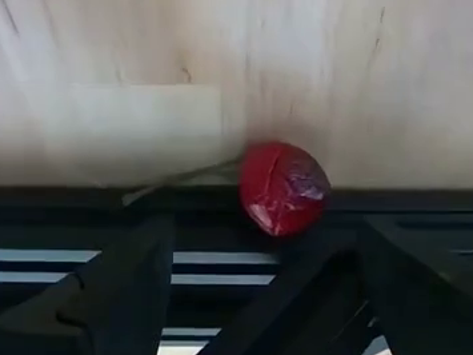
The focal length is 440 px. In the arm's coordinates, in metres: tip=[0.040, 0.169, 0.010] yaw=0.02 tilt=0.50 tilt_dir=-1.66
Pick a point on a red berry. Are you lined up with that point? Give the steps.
Red berry: at (283, 187)
Where the gripper would land: (277, 233)
Offset right in the picture: about 0.000 m
Offset up in the picture: about 0.012 m
Picture right, in the arm's axes = (cos(yaw), sin(yaw)) = (cos(0.02), sin(0.02)) = (1.000, 0.020)
Picture up, in the arm's axes = (-sin(yaw), cos(yaw)) = (-0.020, 1.000)
Move = offset right * picture right + offset up * picture up = 0.000 * (1.000, 0.020) + 0.012 * (-0.020, 1.000) = (0.000, 0.012) m
New position = tip + move = (0.040, 0.169) + (0.000, 0.012) = (0.040, 0.181) m
Length of the move = sqrt(0.000^2 + 0.012^2) = 0.012 m
Lined up (within 0.02 m)? 0.012 < 0.02, so yes
